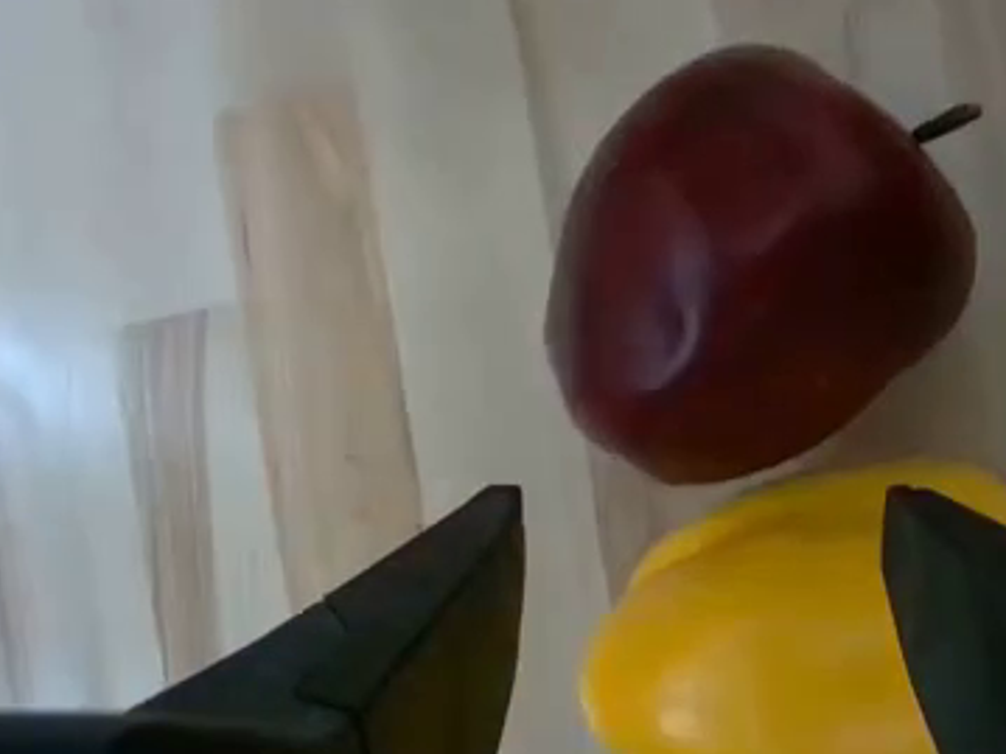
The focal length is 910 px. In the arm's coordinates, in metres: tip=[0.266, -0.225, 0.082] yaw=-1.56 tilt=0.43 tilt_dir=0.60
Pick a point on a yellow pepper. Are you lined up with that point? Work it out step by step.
Yellow pepper: pixel (743, 682)
Spot straight below the gripper: (753, 477)
Offset right in the image ≈ 0.001 m
Offset up in the image ≈ -0.028 m
Image right, in the arm's axes = (cos(yaw), sin(yaw)) = (cos(-1.56), sin(-1.56)) = (0.011, -1.000)
Image up, in the arm's axes = (-sin(yaw), cos(yaw)) = (1.000, 0.011)
Move = offset right × image right + offset up × image up = 0.001 × (0.011, -1.000) + (-0.028) × (1.000, 0.011) = (-0.028, -0.001) m
Target = tip + move = (0.266, -0.225) + (-0.028, -0.001) = (0.238, -0.226) m
Distance to move = √((-0.028)² + (-0.001)²) = 0.028 m
Lined up (within 0.02 m)? 0.028 ≥ 0.02, so no
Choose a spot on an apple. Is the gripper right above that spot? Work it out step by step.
Apple: pixel (769, 242)
Spot straight below the gripper: (753, 477)
Offset right in the image ≈ 0.004 m
Offset up in the image ≈ 0.037 m
Image right, in the arm's axes = (cos(yaw), sin(yaw)) = (cos(-1.56), sin(-1.56)) = (0.011, -1.000)
Image up, in the arm's axes = (-sin(yaw), cos(yaw)) = (1.000, 0.011)
Move = offset right × image right + offset up × image up = 0.004 × (0.011, -1.000) + 0.037 × (1.000, 0.011) = (0.037, -0.004) m
Target = tip + move = (0.266, -0.225) + (0.037, -0.004) = (0.303, -0.229) m
Distance to move = √(0.037² + (-0.004)²) = 0.037 m
Lined up (within 0.02 m)? 0.037 ≥ 0.02, so no
